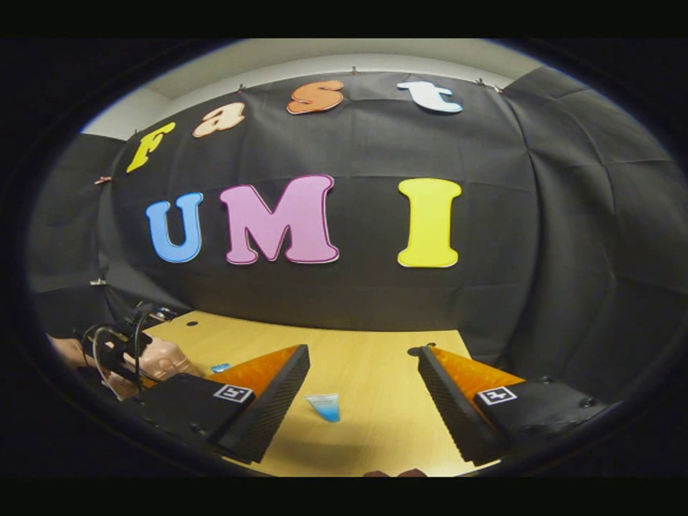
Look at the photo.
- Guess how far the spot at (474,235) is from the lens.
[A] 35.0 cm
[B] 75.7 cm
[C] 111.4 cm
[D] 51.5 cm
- D
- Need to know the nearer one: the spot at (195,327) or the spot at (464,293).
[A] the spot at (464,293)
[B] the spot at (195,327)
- A
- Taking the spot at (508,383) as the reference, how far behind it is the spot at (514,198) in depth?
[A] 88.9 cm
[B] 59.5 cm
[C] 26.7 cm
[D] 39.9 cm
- D
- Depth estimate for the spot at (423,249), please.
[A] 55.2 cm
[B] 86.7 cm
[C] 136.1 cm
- A
